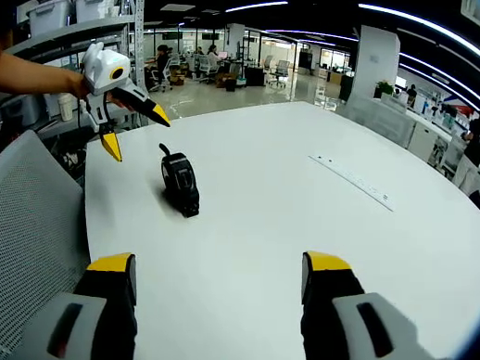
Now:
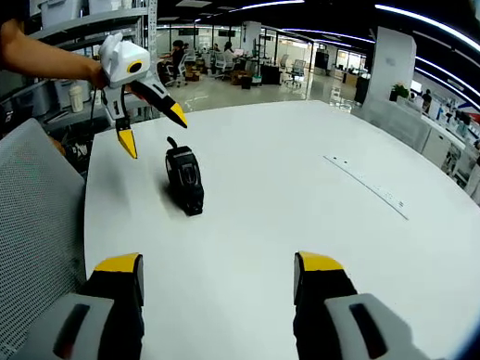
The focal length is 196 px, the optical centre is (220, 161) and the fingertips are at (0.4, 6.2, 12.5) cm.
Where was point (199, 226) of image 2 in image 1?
[197, 228]
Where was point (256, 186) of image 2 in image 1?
[247, 187]
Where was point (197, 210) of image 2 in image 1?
[194, 211]
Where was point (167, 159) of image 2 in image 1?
[163, 165]
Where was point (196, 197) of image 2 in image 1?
[193, 199]
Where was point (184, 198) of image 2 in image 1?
[181, 201]
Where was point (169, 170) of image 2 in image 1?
[165, 175]
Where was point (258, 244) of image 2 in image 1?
[254, 242]
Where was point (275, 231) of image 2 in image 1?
[269, 230]
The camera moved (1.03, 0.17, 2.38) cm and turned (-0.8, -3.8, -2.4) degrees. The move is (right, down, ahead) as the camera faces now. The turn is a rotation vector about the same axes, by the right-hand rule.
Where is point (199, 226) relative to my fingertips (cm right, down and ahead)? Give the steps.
Same point in image 1: (197, 228)
Lens distortion: small
With the camera's turn undone = (197, 228) rotated by (0.8, 3.8, 2.4) degrees = (207, 224)
Shift in x = 207 − 199 = 8 px, too small to triangulate
Depth by eye ≈ 29.2 cm
Right of the camera ≈ -3.2 cm
Down from the camera ≈ 10.1 cm
Offset = (right, down, depth) − fingertips = (-3.2, 10.1, 29.2) − (0.4, 6.2, 12.5) = (-3.6, 3.9, 16.7) cm
Between the fingers? no
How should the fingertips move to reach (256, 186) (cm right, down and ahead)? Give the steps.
Same point in image 1: (247, 187)
Lens distortion: small
With the camera's turn undone = (247, 187) rotated by (0.8, 3.8, 2.4) degrees = (259, 186)
Shift in x = 259 − 256 = 3 px, too small to triangulate
Depth by eye ≈ 38.0 cm
Right of the camera = (x − centre x) × depth / focal length = (256 − 220) × 38.0 / 196 = 7.0 cm
Down from the camera = (y − centre y) × depth / focal length = (186 − 161) × 38.0 / 196 = 4.8 cm
Offset = (right, down, depth) − fingertips = (7.0, 4.8, 38.0) − (0.4, 6.2, 12.5) = (6.6, -1.4, 25.5) cm
Between the fingers? no
